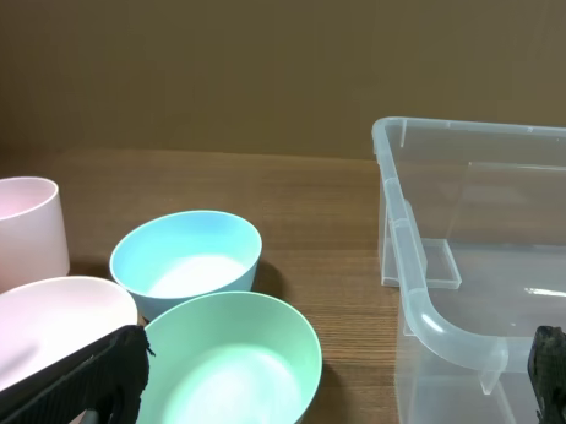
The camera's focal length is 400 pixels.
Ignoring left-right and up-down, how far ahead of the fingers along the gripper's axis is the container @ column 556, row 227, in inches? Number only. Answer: 11.6
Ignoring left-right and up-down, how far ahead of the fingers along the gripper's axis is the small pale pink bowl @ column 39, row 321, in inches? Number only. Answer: 5.8
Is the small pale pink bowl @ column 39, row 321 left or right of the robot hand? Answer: left
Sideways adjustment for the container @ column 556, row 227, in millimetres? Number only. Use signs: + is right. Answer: 228
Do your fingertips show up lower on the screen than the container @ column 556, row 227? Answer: yes
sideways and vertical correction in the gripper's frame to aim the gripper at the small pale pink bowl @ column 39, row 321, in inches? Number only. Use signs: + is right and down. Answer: -8.6, 5.2
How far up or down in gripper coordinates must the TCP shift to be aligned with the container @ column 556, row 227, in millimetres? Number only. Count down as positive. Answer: 134
